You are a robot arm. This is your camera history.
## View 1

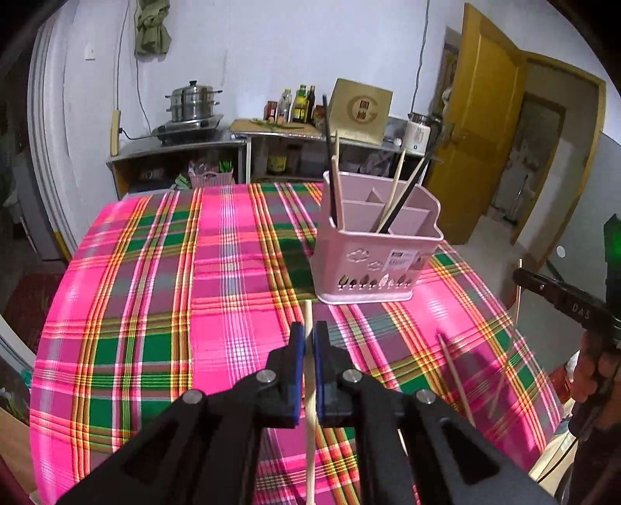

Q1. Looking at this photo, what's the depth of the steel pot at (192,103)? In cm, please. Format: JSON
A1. {"result_cm": 87.0}

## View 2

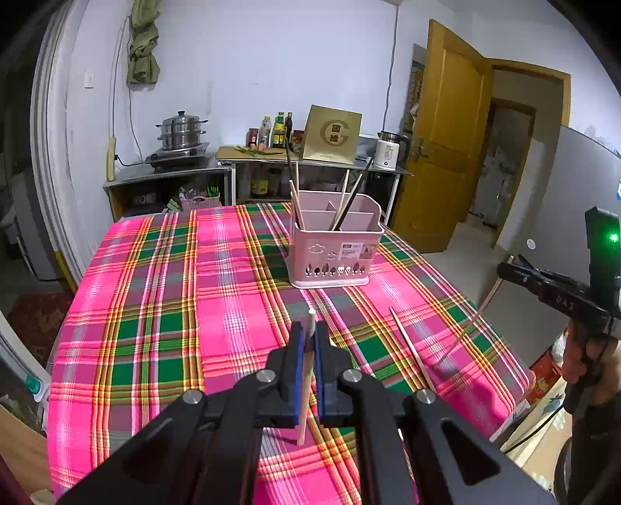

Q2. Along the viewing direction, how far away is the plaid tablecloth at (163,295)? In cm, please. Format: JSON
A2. {"result_cm": 34.4}

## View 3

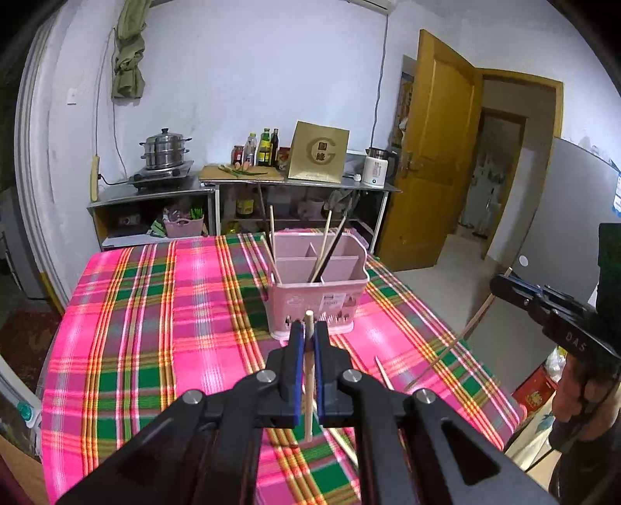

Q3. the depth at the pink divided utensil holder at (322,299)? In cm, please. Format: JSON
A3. {"result_cm": 34.7}

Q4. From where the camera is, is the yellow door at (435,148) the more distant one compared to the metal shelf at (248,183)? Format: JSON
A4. {"result": true}

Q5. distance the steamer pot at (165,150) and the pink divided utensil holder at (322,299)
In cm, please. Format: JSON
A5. {"result_cm": 119.3}

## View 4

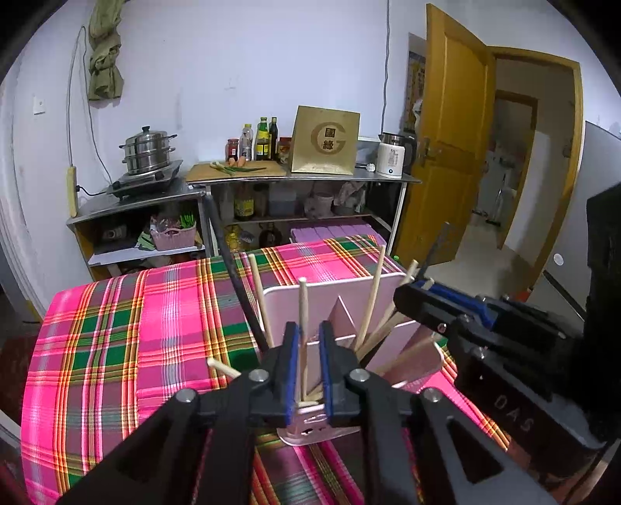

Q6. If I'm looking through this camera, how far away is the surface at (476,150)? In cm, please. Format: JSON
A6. {"result_cm": 129.4}

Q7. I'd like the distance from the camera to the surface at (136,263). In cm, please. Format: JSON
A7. {"result_cm": 108.6}

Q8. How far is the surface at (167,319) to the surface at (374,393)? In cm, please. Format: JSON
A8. {"result_cm": 34.9}

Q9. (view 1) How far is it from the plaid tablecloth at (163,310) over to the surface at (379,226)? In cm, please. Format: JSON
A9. {"result_cm": 28.5}

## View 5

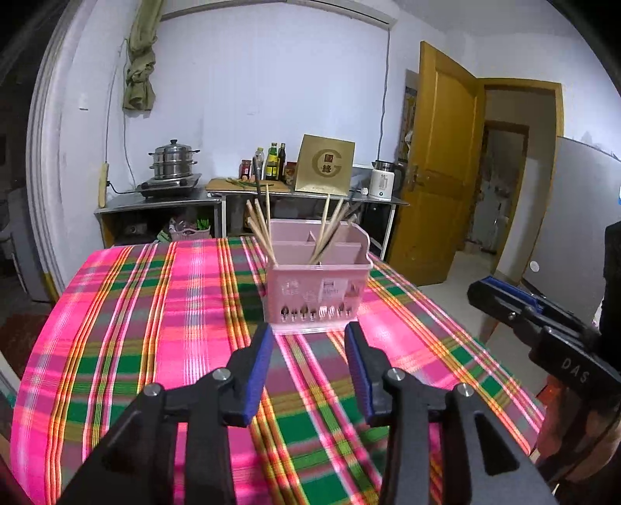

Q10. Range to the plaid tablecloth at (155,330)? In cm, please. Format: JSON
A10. {"result_cm": 29.5}

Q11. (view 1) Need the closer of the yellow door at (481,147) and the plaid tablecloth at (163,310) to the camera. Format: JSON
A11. {"result": "plaid tablecloth"}

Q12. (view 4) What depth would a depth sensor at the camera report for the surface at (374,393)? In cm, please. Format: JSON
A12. {"result_cm": 6.6}

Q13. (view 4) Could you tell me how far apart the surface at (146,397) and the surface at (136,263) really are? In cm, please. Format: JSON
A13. {"result_cm": 117.3}

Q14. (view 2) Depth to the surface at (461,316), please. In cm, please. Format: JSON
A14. {"result_cm": 38.3}

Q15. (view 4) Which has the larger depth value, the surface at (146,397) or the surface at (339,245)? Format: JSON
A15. {"result": "surface at (339,245)"}

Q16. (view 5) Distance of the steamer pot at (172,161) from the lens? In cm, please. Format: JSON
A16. {"result_cm": 104.1}

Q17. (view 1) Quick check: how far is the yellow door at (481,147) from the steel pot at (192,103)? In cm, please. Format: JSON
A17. {"result_cm": 186.6}

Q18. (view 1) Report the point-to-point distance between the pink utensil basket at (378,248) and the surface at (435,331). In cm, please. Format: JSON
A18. {"result_cm": 14.8}

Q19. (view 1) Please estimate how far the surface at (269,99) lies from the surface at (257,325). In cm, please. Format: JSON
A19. {"result_cm": 143.8}

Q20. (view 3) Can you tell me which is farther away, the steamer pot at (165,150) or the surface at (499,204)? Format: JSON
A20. {"result": "surface at (499,204)"}

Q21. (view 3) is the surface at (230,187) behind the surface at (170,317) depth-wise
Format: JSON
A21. {"result": true}

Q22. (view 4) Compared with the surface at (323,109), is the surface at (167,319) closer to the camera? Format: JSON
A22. {"result": true}

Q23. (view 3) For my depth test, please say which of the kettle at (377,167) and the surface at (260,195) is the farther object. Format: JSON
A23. {"result": "surface at (260,195)"}

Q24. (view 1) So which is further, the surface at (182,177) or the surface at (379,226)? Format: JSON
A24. {"result": "surface at (182,177)"}

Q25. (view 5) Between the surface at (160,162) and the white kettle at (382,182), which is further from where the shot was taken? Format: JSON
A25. {"result": "white kettle at (382,182)"}

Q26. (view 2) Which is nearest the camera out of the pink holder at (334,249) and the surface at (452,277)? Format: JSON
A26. {"result": "pink holder at (334,249)"}

